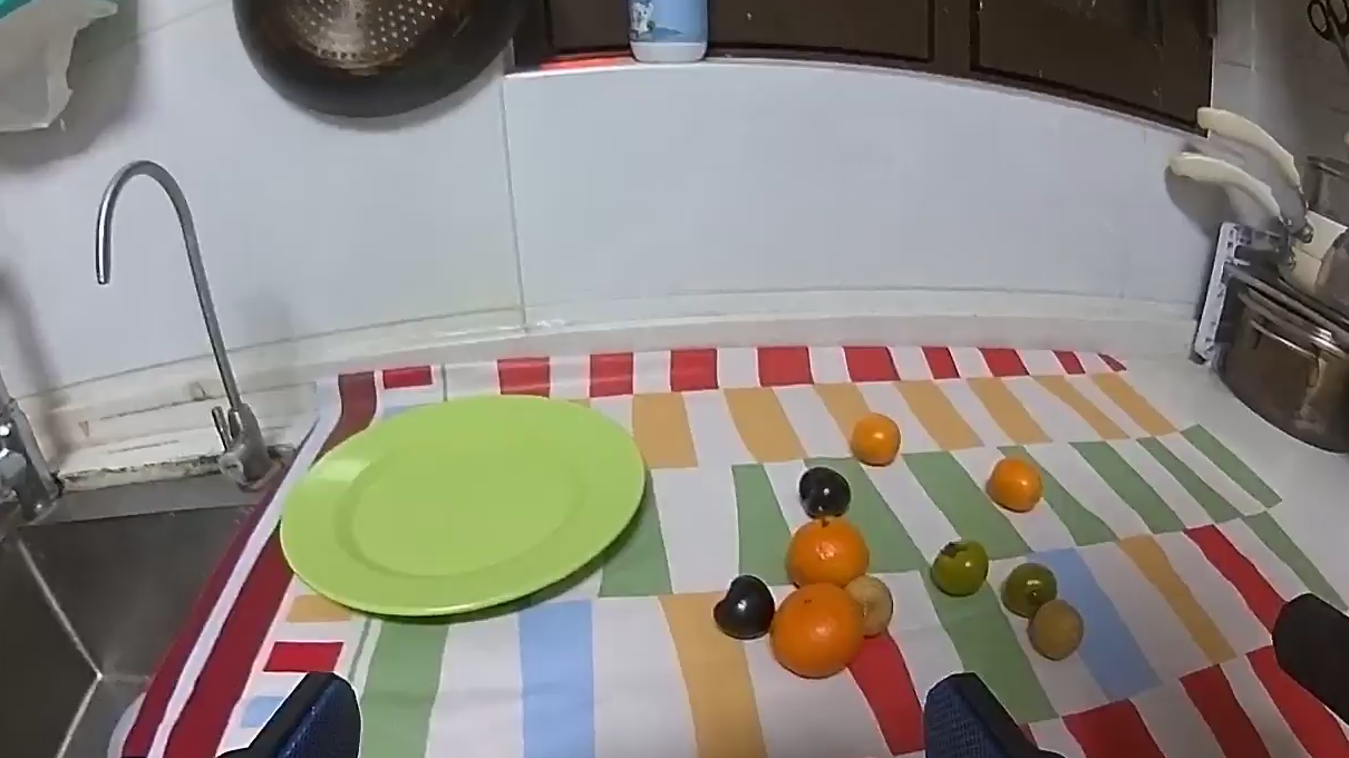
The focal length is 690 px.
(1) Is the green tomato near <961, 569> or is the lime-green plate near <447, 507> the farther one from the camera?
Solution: lime-green plate
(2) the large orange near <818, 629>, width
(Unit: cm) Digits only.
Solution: 4
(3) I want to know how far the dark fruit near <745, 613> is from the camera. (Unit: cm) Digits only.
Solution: 30
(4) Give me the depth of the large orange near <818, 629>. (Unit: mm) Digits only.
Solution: 273
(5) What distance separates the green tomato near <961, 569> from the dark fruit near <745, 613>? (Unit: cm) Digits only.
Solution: 11
